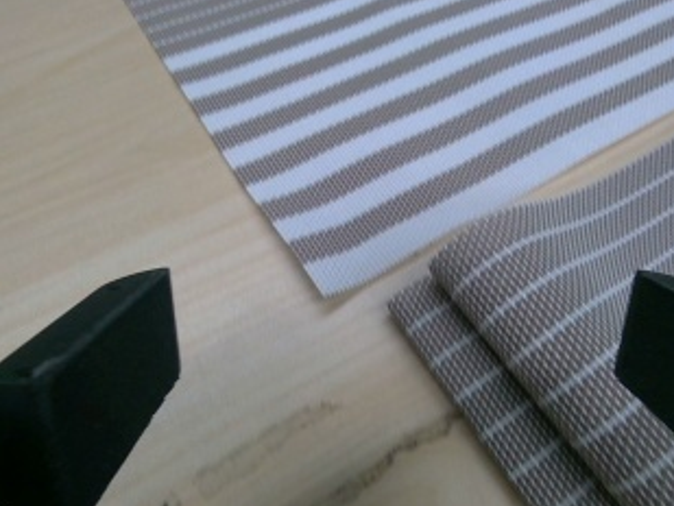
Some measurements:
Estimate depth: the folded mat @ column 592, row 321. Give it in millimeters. It's roughly 128 millimeters from the lens.
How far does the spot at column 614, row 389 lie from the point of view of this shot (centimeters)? 11.8 centimeters.
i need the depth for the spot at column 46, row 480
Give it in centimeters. Looks like 5.9 centimeters.
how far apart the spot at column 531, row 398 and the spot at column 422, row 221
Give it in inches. approx 3.0 inches
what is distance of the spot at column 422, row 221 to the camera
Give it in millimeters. Somewhere near 183 millimeters.
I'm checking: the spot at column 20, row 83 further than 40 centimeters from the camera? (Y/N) N.
